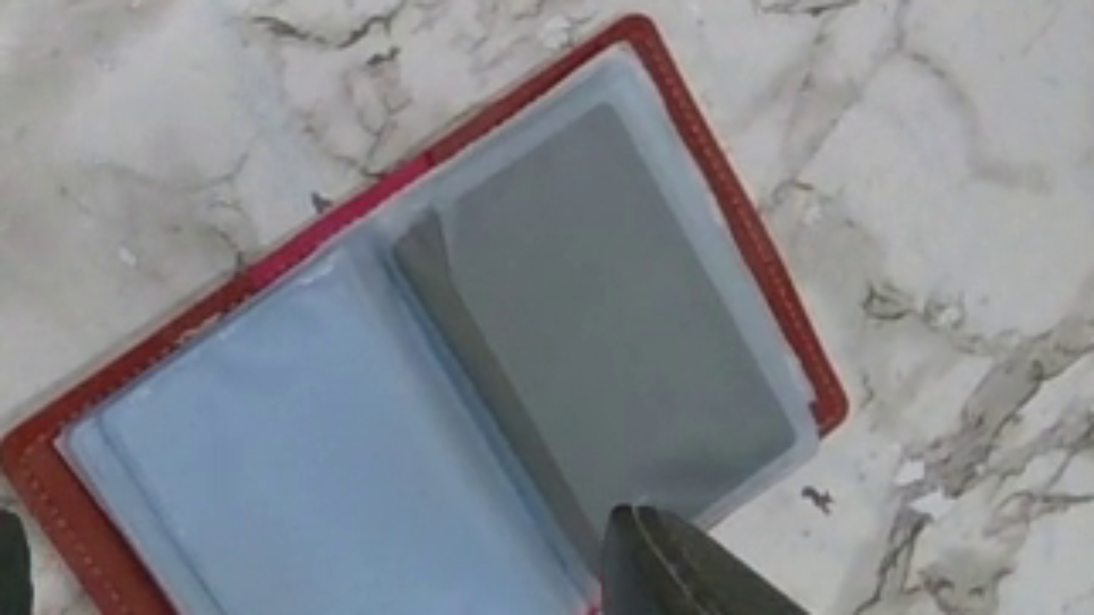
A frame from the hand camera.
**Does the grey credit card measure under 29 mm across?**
Nope.

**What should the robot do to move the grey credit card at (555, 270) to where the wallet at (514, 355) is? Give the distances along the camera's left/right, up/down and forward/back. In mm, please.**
Left: 8 mm, down: 17 mm, forward: 0 mm.

